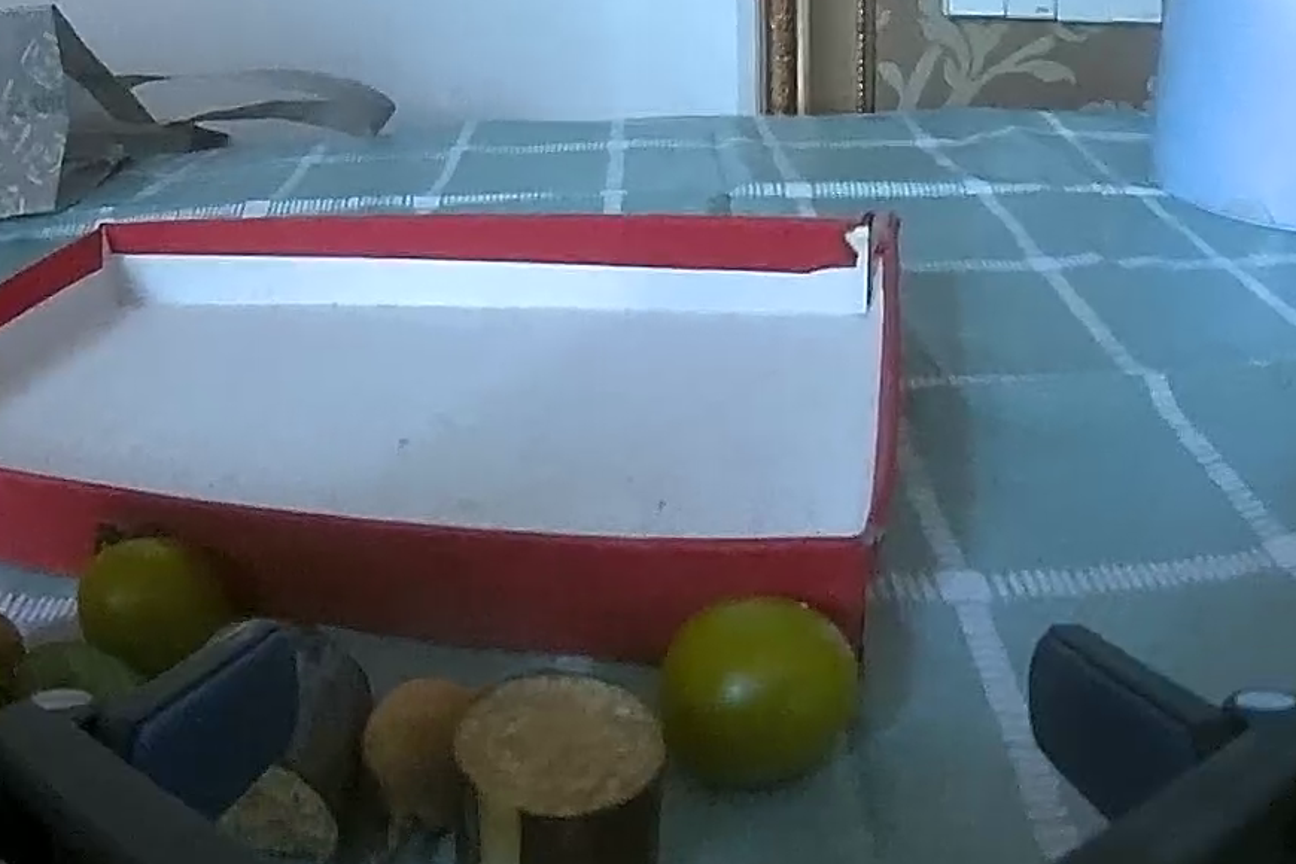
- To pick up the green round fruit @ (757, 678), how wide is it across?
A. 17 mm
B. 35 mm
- B
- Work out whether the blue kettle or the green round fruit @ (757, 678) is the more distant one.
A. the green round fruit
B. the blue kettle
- B
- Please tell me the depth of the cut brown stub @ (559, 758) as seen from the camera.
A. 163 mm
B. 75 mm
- A
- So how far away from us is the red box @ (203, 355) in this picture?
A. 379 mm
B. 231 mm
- A
